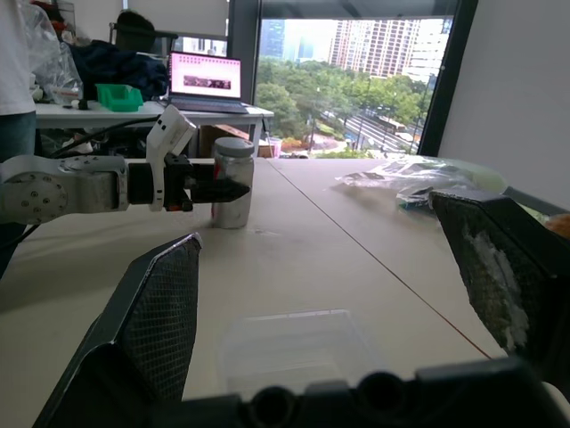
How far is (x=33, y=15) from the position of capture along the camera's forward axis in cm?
126.9

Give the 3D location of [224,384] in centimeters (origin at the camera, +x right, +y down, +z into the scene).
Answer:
(-3.9, 11.8, 24.0)

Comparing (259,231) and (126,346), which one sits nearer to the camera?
(126,346)

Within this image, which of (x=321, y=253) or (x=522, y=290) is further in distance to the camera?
(x=321, y=253)

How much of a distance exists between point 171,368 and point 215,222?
15.46 inches

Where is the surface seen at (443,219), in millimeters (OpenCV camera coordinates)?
(44, 1, 93)

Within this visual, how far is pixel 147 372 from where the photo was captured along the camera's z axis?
0.066m

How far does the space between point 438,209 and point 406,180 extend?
22.97 inches

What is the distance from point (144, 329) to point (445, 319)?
355 millimetres

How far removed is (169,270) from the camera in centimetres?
8.2

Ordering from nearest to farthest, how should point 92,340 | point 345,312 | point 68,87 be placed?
1. point 92,340
2. point 345,312
3. point 68,87

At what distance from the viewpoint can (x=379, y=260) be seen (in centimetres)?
44.9

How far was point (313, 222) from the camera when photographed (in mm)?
527

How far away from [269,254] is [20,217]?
25.8 cm

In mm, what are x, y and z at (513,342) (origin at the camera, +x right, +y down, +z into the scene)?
(46, 25, 68)

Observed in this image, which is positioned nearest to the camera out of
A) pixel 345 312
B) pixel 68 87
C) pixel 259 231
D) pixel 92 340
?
pixel 92 340

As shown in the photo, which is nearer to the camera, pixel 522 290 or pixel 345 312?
pixel 522 290

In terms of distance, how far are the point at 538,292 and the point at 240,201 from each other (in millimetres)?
400

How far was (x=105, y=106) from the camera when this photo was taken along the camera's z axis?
4.471ft

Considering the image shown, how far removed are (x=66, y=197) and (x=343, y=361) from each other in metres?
0.297

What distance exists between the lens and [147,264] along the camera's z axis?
77 mm

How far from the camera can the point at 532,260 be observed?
0.062 metres

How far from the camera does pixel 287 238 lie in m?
0.467
